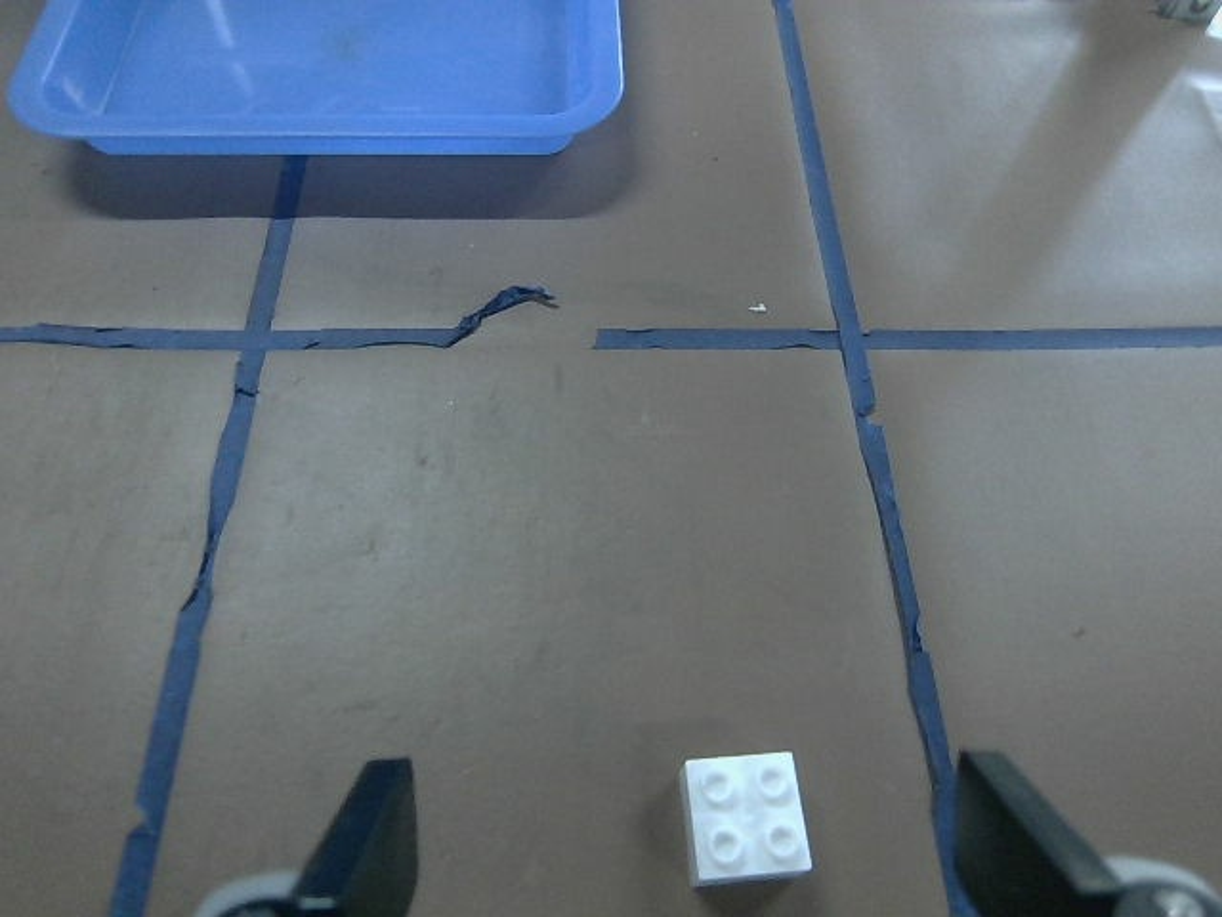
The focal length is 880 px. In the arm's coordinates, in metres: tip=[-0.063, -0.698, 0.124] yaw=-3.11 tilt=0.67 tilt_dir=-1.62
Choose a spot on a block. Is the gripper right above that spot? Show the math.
Block: pixel (745, 822)
Where the gripper would land: (634, 876)
Offset right in the picture: about 0.029 m
Offset up in the picture: about 0.010 m
Picture right, in the arm's axes = (cos(yaw), sin(yaw)) = (cos(-3.11), sin(-3.11)) = (-1.000, -0.032)
Picture up, in the arm's axes = (-sin(yaw), cos(yaw)) = (0.032, -1.000)
Move = offset right * picture right + offset up * picture up = 0.029 * (-1.000, -0.032) + 0.010 * (0.032, -1.000) = (-0.029, -0.011) m
New position = tip + move = (-0.063, -0.698) + (-0.029, -0.011) = (-0.092, -0.709) m
Length of the move = sqrt((-0.029)^2 + (-0.011)^2) = 0.031 m
Lined up (within 0.02 m)? 0.031 >= 0.02, so no
